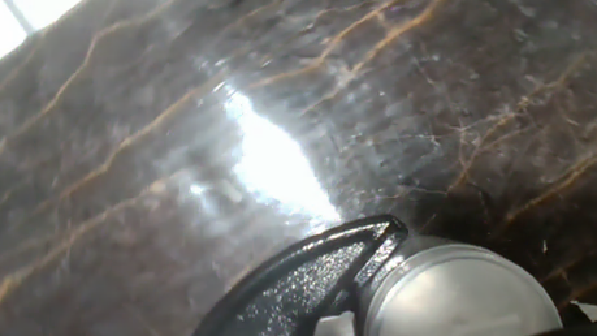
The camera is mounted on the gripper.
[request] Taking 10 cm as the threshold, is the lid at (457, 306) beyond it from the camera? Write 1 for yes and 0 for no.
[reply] 1
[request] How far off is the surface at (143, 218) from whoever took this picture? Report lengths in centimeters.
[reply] 28.0 cm
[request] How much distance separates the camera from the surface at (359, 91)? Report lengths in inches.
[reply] 10.8 in
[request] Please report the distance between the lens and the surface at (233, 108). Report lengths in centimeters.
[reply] 27.9 cm
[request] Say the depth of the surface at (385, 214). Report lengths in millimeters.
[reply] 271 mm
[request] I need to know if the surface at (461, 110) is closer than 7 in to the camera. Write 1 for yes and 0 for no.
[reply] 0
